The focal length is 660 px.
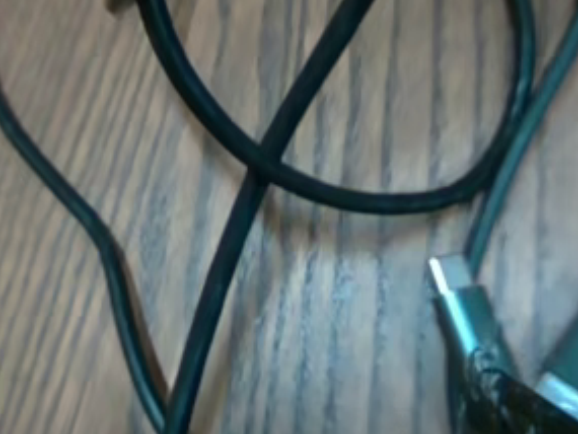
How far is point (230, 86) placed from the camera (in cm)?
16.5

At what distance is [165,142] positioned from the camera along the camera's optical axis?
16.4 centimetres

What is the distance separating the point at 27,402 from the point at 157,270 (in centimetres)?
4.2

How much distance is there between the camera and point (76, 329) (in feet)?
0.505

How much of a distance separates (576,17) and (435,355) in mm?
82

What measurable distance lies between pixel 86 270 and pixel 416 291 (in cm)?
7.7

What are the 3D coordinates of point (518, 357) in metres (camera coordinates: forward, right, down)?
(0.135, 0.044, 0.027)

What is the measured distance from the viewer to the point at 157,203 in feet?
0.523

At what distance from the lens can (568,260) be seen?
13.8cm

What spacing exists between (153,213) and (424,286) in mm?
65

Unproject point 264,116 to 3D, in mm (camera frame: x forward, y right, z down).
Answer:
(160, -6, -25)

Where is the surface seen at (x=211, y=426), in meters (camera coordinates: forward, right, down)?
(0.142, -0.017, 0.044)

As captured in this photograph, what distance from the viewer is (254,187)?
0.487 feet

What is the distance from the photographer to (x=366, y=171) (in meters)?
0.152

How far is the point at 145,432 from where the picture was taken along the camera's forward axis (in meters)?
0.144

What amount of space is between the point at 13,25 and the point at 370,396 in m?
0.142

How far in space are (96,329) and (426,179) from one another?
0.272 feet

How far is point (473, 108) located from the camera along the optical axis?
0.151m

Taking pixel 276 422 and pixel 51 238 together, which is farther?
pixel 51 238

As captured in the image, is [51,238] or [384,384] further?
[51,238]
